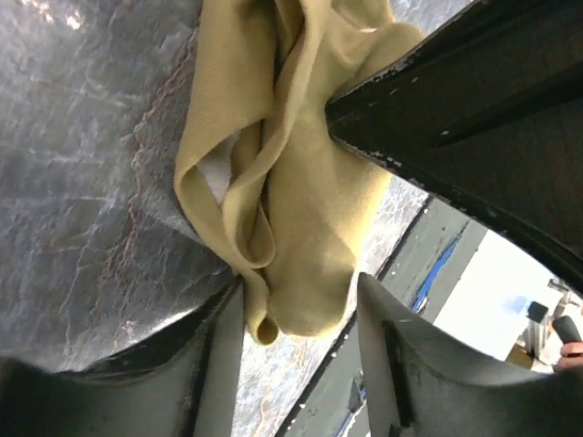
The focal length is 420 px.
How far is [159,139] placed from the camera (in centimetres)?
11.0

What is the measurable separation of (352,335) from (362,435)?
4.52 inches

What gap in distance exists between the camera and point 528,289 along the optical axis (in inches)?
22.82

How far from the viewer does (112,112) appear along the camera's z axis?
9.9 centimetres

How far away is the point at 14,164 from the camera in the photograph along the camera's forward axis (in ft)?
0.293

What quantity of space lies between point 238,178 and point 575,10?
0.088 metres

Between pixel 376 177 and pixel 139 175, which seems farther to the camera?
pixel 376 177

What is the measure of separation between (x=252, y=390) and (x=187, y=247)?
0.088 metres

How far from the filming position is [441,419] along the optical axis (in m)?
0.057

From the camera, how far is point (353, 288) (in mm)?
216

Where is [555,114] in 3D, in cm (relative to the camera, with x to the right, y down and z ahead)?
(5.5, -2.2, 8.5)

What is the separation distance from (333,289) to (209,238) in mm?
44

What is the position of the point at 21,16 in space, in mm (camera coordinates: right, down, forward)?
(-51, -38, 81)

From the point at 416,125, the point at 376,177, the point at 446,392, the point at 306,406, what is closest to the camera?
the point at 446,392

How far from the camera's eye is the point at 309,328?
14.2 cm

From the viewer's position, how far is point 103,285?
0.114m

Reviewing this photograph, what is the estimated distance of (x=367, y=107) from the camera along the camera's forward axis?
115 millimetres

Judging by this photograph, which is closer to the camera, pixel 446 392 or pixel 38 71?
pixel 446 392

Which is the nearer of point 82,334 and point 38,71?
point 38,71

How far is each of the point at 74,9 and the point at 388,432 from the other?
11.3 centimetres

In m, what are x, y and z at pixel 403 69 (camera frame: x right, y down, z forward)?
(0.029, -0.038, 0.107)

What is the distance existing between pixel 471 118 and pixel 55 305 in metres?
0.111

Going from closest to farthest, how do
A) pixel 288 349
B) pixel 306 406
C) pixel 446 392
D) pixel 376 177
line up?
pixel 446 392, pixel 376 177, pixel 288 349, pixel 306 406
